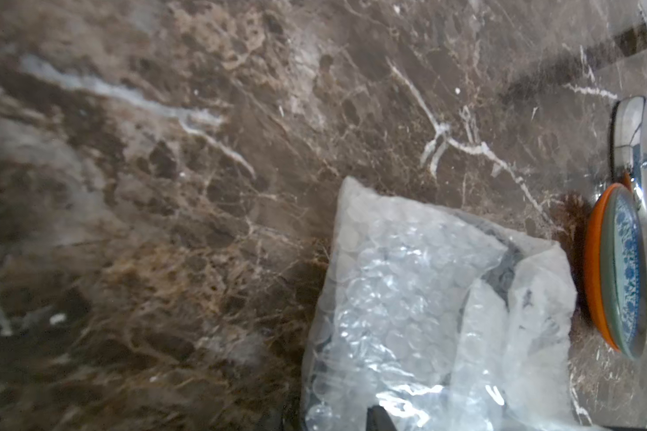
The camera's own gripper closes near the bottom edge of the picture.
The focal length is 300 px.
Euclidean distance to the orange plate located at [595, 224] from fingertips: 296 millimeters
